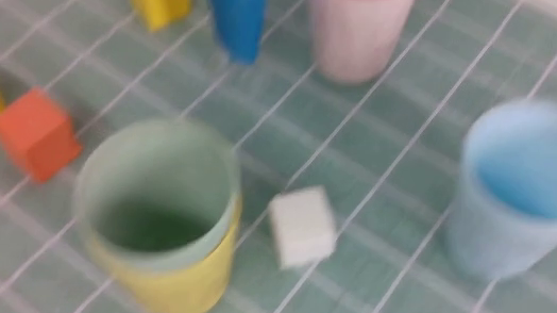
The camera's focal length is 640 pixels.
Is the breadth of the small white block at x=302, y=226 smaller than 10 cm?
yes
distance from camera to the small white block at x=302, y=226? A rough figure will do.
43 cm
